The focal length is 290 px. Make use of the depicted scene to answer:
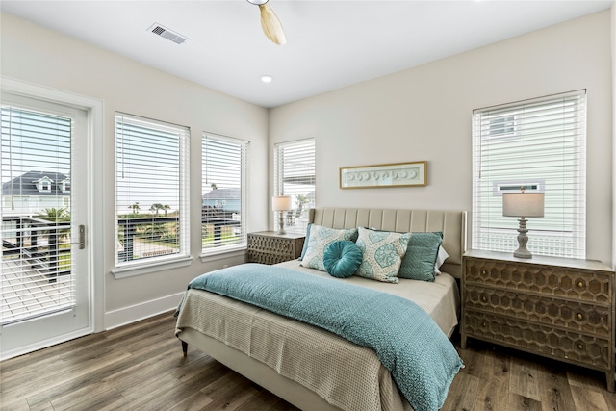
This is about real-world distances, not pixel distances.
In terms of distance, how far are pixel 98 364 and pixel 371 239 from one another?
245 cm

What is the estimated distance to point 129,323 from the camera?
300 centimetres

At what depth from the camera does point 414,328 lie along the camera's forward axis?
1528 millimetres

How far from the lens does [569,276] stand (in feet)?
6.85

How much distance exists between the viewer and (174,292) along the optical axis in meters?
3.46

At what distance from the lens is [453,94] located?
2.95 metres

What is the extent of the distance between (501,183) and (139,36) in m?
3.57

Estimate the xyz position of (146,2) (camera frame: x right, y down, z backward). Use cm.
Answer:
(-119, -150, -215)

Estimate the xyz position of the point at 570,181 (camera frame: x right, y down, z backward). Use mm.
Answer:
(2199, -202, -2445)

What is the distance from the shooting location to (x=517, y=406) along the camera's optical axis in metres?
1.78

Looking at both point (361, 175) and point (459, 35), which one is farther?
point (361, 175)

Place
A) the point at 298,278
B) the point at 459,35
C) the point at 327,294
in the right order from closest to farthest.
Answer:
the point at 327,294 → the point at 298,278 → the point at 459,35

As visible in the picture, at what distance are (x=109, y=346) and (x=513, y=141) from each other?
13.4 feet

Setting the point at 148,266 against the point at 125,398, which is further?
the point at 148,266

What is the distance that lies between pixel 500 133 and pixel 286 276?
2.40 m

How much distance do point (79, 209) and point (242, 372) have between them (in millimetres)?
2192

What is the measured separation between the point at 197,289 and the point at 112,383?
808 mm

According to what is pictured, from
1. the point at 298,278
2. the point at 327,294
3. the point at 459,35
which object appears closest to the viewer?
the point at 327,294

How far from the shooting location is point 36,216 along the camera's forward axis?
8.21 ft

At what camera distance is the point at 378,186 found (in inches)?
135

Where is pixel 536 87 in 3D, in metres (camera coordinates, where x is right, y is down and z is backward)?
(1.99, -1.03, -2.54)

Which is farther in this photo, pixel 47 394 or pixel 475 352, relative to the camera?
pixel 475 352

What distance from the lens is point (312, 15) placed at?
231 cm
